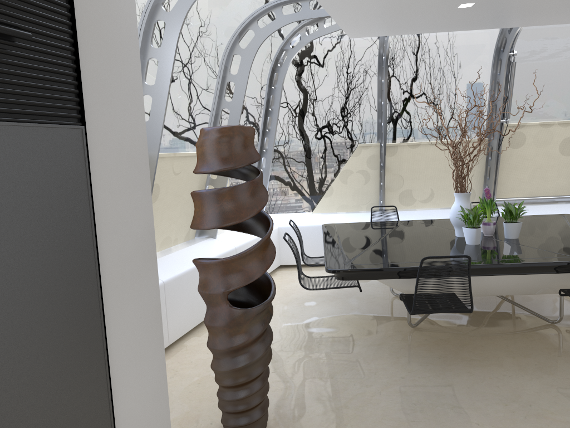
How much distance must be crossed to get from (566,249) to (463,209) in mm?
881

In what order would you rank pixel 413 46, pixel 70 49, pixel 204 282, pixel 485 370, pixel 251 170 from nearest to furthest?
1. pixel 70 49
2. pixel 204 282
3. pixel 251 170
4. pixel 485 370
5. pixel 413 46

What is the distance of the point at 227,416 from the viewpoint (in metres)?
2.93

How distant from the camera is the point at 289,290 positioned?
6.07 m

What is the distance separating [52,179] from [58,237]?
0.67 ft

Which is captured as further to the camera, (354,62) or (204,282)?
(354,62)

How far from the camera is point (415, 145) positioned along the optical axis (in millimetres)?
7096

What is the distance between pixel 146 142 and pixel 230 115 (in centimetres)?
329

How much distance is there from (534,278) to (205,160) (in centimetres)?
295

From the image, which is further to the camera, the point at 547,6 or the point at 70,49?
the point at 547,6

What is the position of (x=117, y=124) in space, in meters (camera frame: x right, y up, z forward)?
(-0.71, 0.38, 2.10)

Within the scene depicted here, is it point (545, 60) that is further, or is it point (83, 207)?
point (545, 60)

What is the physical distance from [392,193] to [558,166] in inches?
94.1

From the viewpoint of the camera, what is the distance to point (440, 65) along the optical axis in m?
6.70

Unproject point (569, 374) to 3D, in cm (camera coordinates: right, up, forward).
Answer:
(203, -114, 352)

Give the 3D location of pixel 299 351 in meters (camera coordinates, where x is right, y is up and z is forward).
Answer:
(0.12, -1.16, 4.17)

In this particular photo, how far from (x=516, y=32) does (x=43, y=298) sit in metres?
6.17

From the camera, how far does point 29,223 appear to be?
163 cm

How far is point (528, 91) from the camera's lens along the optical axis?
6794mm

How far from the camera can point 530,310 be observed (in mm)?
4610

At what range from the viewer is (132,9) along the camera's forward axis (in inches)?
87.1

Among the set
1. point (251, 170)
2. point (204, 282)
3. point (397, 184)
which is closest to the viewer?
point (204, 282)

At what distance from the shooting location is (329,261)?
4.09 meters
